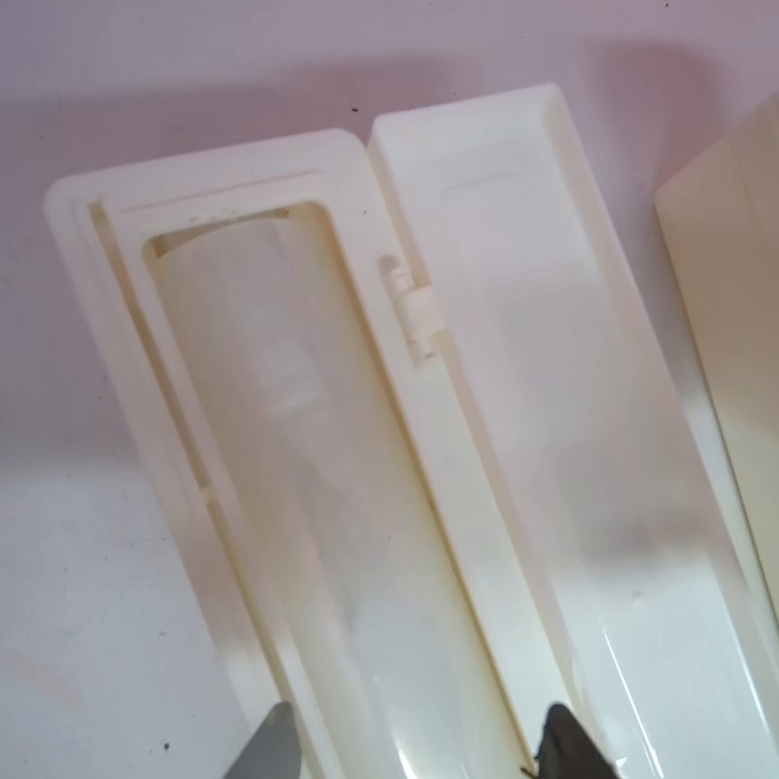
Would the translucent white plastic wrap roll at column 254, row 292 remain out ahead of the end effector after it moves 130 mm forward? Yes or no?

No

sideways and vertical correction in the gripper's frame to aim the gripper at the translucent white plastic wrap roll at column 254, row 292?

It's 43 mm left and 58 mm up.

